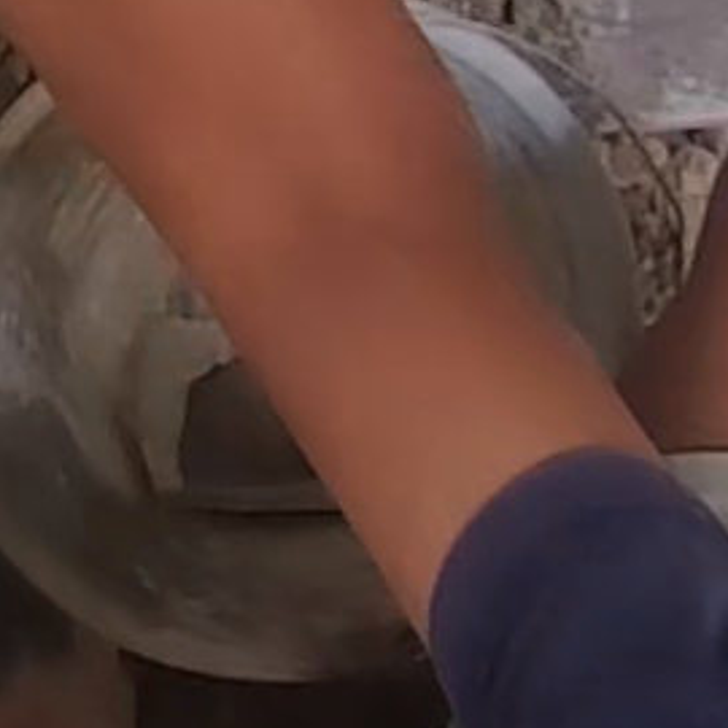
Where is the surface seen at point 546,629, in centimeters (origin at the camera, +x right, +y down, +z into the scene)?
(3.4, 5.0, 30.2)

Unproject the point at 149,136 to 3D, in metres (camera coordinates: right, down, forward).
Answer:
(-0.051, -0.054, 0.365)

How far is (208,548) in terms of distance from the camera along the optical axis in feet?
2.126

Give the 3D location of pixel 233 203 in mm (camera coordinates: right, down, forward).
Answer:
(-30, -37, 362)

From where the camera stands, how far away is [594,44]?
28.64 inches

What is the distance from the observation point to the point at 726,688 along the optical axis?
0.945ft

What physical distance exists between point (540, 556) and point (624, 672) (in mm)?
28

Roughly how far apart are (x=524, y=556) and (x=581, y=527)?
1.2 centimetres

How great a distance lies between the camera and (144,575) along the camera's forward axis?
612 mm

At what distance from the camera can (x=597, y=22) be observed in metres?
0.726

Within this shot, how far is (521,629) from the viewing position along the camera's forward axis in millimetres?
303

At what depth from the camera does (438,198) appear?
360 millimetres

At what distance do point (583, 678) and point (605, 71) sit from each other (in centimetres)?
47.8

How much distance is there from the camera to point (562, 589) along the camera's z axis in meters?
0.305

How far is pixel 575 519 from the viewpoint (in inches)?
12.29

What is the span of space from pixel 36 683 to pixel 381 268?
1.386ft
